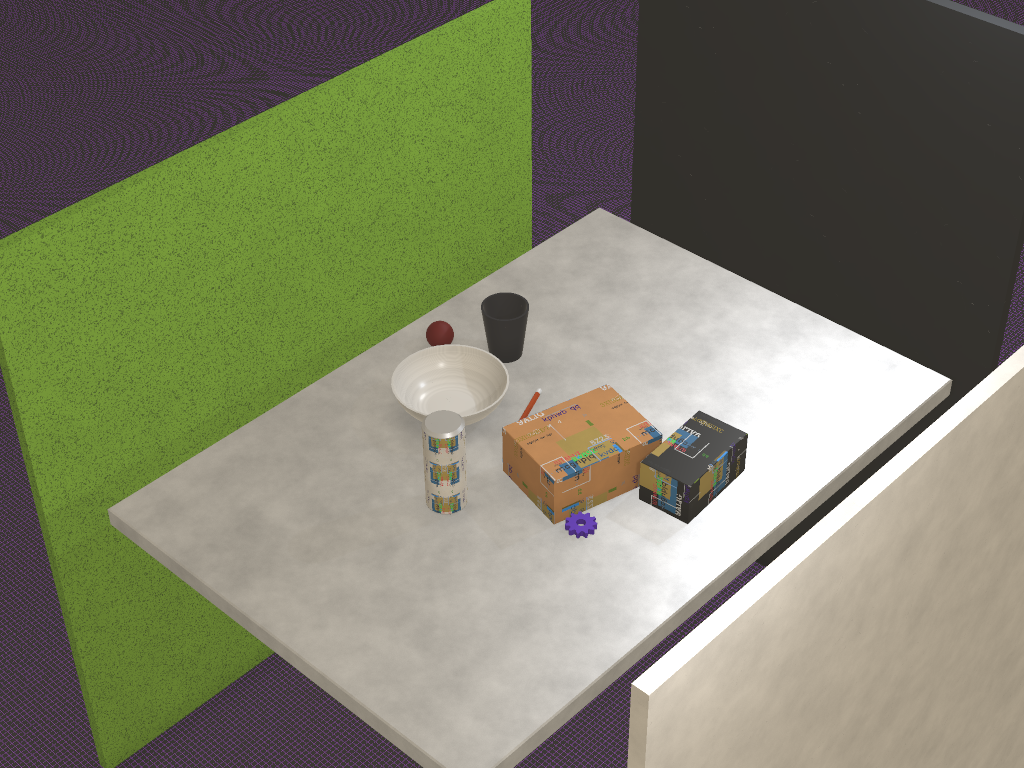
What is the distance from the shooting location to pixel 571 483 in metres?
2.132

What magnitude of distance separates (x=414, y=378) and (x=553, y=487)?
32.7 centimetres

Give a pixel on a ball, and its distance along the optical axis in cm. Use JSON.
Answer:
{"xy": [439, 333], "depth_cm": 241.5}

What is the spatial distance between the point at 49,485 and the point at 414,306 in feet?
2.237

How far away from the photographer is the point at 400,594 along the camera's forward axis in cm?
206.7

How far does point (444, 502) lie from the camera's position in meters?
2.156

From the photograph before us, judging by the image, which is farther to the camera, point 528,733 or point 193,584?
point 193,584

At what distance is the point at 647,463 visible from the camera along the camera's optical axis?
2.150 meters

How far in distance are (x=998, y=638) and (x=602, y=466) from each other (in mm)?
566

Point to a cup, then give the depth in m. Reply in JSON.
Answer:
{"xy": [505, 325], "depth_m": 2.363}

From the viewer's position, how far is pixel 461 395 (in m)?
2.354

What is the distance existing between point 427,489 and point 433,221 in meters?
0.650

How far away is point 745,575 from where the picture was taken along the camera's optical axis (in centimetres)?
299.2

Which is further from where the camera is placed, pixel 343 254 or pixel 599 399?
pixel 343 254

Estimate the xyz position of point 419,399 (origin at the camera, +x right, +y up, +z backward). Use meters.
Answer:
(-0.126, -0.021, -2.344)

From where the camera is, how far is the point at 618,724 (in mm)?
2737

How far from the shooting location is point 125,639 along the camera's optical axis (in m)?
2.570

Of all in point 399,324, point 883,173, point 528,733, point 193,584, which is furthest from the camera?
point 399,324

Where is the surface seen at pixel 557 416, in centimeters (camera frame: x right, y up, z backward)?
(5.8, -4.2, -220.6)
